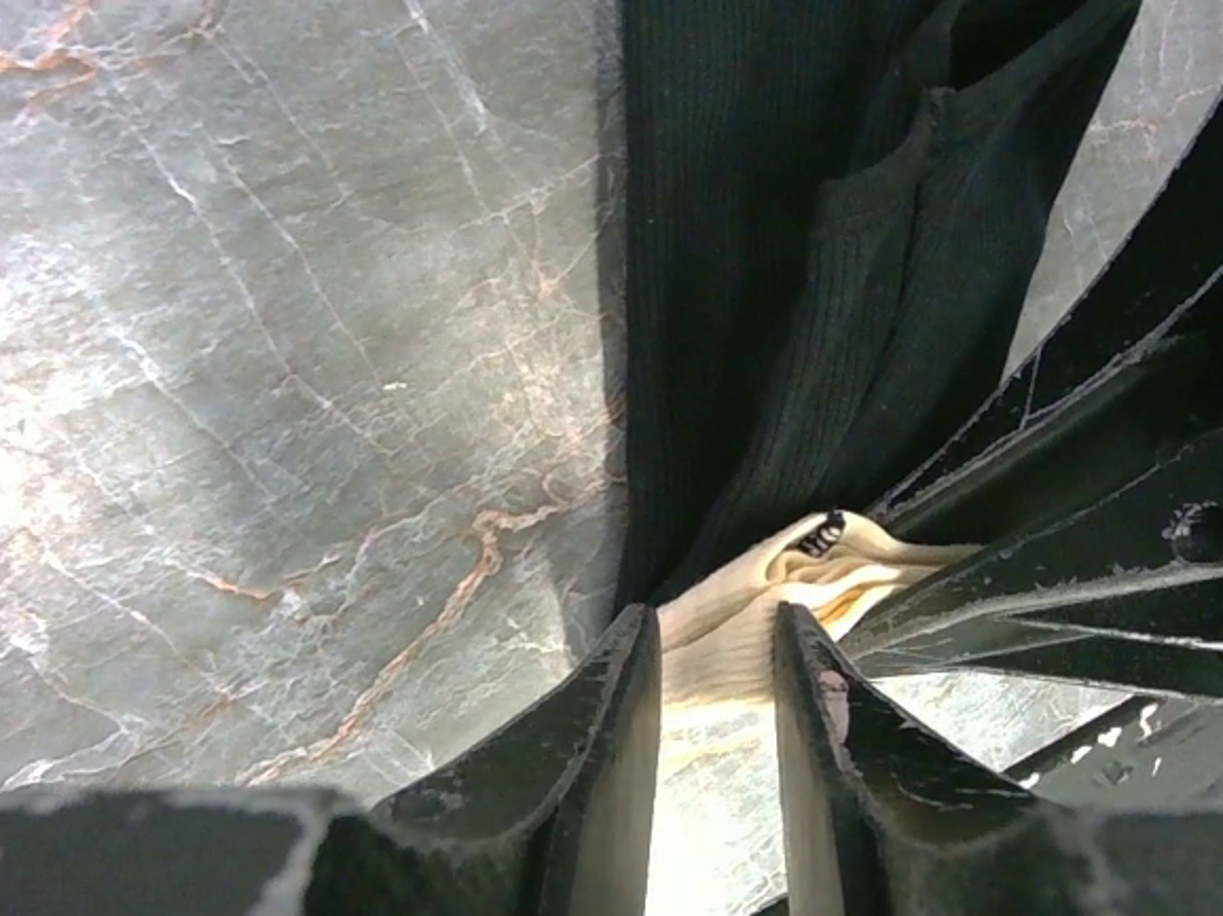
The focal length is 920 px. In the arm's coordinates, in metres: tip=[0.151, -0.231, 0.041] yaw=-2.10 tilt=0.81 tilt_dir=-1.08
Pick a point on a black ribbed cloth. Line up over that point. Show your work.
Black ribbed cloth: at (853, 132)
Going straight down, the gripper lands at: (687, 607)
Gap right in the picture: about 0.045 m
Gap up in the picture: about 0.083 m
Picture right, in the arm's axes = (cos(yaw), sin(yaw)) = (cos(-2.10), sin(-2.10)) = (-0.505, -0.863)
Picture up, in the arm's axes = (-sin(yaw), cos(yaw)) = (0.863, -0.505)
Move = gap right * picture right + gap up * picture up = 0.045 * (-0.505, -0.863) + 0.083 * (0.863, -0.505) = (0.049, -0.081) m
Goal = tip + move = (0.151, -0.231) + (0.049, -0.081) = (0.200, -0.312) m
Distance to move = sqrt(0.049^2 + (-0.081)^2) = 0.095 m
Already lined up (within 0.02 m)? 0.095 >= 0.02, so no
